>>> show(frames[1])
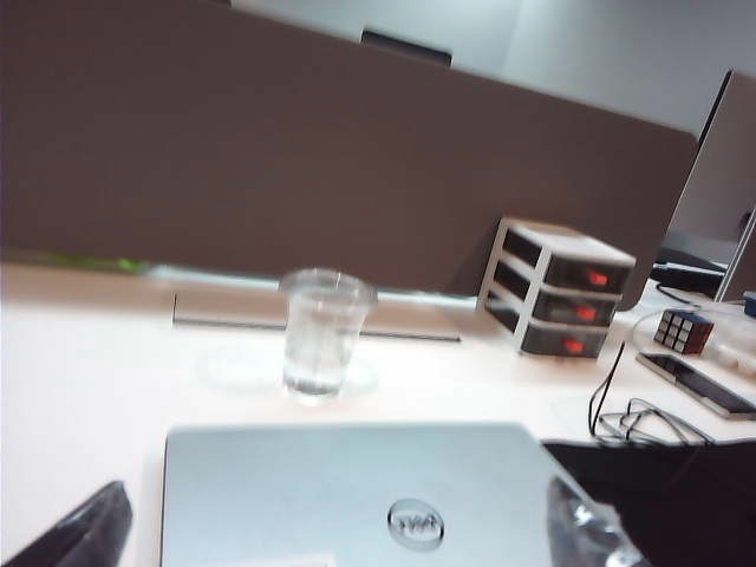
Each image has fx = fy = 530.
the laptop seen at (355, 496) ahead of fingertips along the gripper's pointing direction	19.5 cm
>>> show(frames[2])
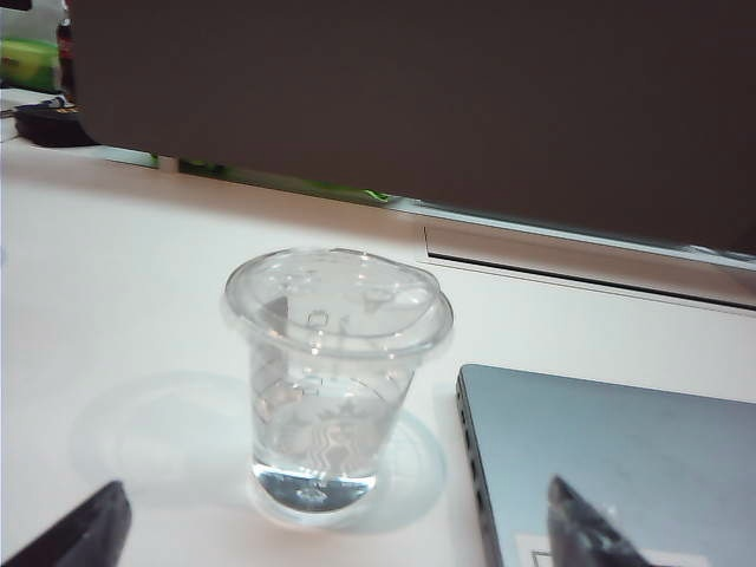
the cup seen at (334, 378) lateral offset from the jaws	left 1.2 cm
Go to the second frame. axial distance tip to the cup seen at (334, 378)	9.4 cm
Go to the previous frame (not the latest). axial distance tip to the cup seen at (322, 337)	34.1 cm
